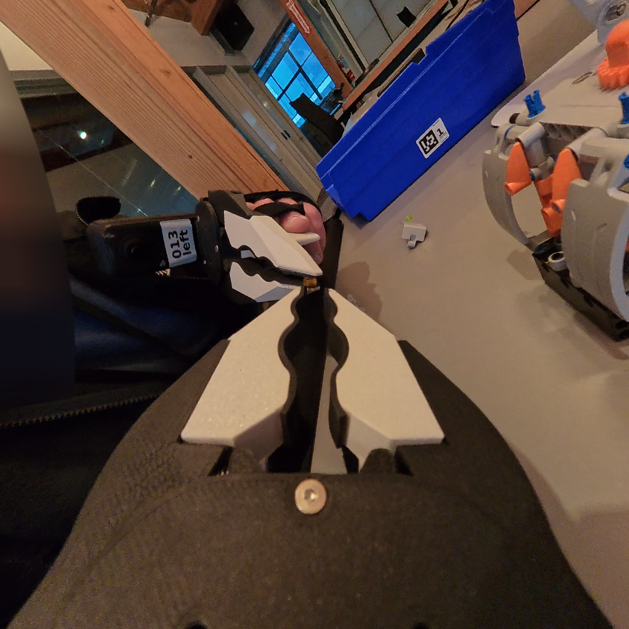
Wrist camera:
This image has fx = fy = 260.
From this vantage point, how far off is the point at (243, 114)? In m, please. Tell me briefly.
=> That's 4.180 m.
Which is more close to camera, the point at (345, 602) or the point at (76, 495)? Tell me briefly.
=> It looks like the point at (345, 602) is nearer.
Depth of the point at (147, 158) from the viewer? In m, please. Tell me briefly.
=> I'd estimate 3.400 m.
What's the distance from my viewpoint to the point at (7, 556)? In m, please. Tell me briefly.
=> Close to 0.185 m.
The point at (85, 161) — depth? In m, please. Tell me briefly.
=> 2.833 m, roughly.
please estimate depth for the point at (150, 427)
In m, please. Tell me briefly.
=> 0.065 m or so.
Give the 3D distance separating the point at (243, 114) and the point at (147, 158). In m, please. Tell me briefly.
=> About 1.723 m, straight-line.
